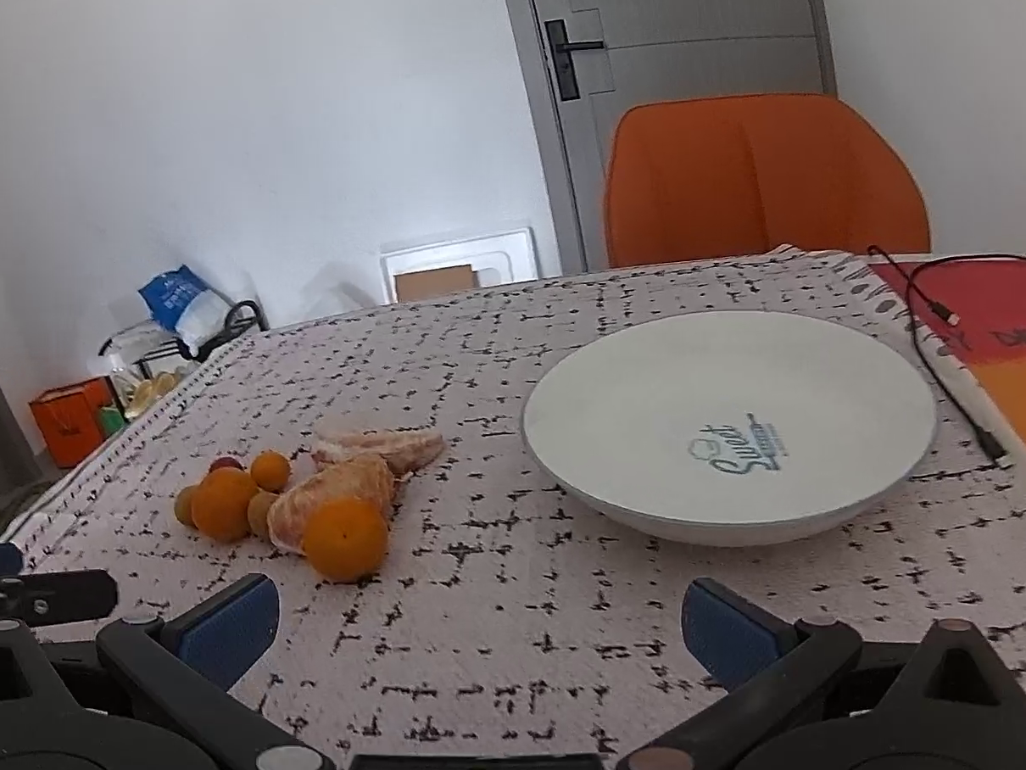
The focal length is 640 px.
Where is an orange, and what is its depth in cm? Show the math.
Location: (348, 533)
Endpoints: (344, 498), (344, 582)
Span in the image = 582 - 498 = 84 px
Real span ≈ 3.8 cm
Distance = focal length * real span / span in the image = 640 * 3.8 / 84 = 29.0 cm
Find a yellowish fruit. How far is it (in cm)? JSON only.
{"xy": [268, 468], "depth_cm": 36.4}
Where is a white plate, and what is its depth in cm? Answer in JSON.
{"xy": [724, 430], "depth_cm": 31.4}
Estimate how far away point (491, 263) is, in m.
1.81
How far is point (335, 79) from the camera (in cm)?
161.7
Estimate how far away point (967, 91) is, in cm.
76.4
